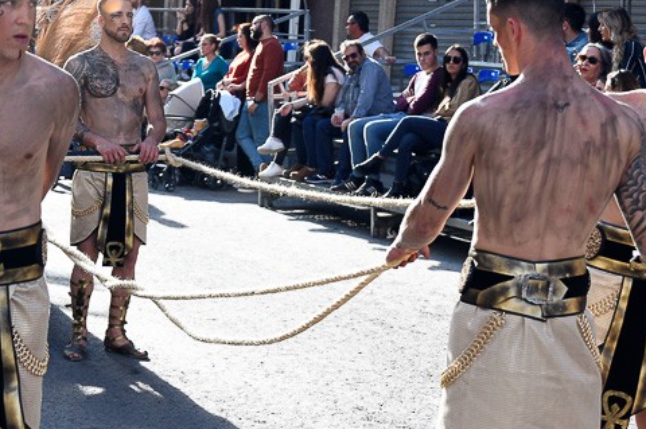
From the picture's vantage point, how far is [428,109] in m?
13.0

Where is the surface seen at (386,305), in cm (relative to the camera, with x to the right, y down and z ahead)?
(45, 65, 938)

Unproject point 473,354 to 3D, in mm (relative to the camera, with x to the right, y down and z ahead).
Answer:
(432, 404, 3801)

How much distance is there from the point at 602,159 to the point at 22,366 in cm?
175

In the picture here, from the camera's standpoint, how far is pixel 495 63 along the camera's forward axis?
1537 centimetres

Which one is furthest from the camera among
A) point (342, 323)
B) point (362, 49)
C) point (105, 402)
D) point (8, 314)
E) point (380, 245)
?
point (362, 49)

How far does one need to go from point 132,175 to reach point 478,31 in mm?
9368

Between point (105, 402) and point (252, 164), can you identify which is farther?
point (252, 164)

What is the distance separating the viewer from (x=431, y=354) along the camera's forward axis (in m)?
7.97

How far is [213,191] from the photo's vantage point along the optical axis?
16.1 m

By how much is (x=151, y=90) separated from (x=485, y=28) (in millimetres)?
10307

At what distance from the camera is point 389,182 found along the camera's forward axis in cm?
1314

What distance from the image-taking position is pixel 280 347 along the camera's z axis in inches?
316

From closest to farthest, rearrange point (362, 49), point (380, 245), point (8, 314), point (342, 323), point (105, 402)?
1. point (8, 314)
2. point (105, 402)
3. point (342, 323)
4. point (380, 245)
5. point (362, 49)

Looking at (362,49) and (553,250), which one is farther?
(362,49)

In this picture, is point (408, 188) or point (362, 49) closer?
point (408, 188)

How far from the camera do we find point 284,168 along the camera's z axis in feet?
49.4

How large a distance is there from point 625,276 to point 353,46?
1007cm

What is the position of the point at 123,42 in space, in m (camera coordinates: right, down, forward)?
(-1.16, -0.99, 7.65)

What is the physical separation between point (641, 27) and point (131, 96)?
31.5 ft

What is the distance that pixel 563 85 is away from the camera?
3747 millimetres

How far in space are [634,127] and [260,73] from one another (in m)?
12.5

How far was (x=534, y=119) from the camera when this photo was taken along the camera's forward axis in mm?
3703
